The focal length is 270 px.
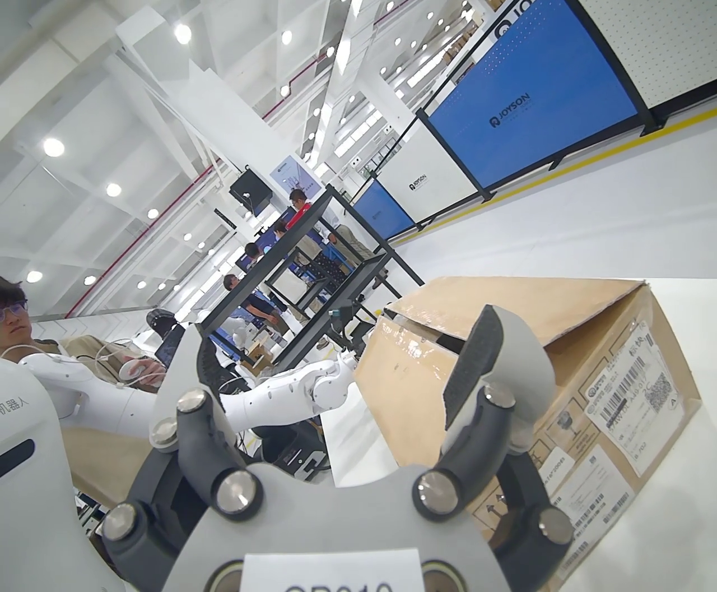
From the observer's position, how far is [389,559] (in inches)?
1.80

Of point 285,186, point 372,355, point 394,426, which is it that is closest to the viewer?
point 394,426

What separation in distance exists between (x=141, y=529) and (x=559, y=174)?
289.0 centimetres

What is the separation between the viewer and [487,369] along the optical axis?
8.2 centimetres

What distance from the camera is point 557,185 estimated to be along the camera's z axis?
1.989 metres

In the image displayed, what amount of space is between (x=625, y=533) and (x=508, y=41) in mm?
2588

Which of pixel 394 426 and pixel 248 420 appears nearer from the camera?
pixel 394 426

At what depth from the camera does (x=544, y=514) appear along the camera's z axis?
0.063 m

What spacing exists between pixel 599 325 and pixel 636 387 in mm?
59

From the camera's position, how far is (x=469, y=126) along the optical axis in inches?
94.96

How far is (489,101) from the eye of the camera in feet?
6.916

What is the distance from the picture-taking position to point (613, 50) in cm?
135.7

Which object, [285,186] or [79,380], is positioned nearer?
[79,380]

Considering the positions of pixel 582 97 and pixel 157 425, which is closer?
pixel 157 425

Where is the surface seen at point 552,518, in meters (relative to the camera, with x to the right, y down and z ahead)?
(0.049, 0.055, 0.062)

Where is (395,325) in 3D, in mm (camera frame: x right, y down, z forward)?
(69, 53, 449)

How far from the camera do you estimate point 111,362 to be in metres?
0.864

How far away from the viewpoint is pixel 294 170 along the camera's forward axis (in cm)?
358.5

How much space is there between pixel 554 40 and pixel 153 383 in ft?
9.286

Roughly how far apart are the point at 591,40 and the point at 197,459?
252.4 centimetres

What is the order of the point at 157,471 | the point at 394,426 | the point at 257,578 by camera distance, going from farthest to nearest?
the point at 394,426
the point at 157,471
the point at 257,578

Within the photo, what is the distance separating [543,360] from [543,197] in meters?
2.551

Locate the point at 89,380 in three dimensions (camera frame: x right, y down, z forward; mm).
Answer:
(-499, 162, 485)
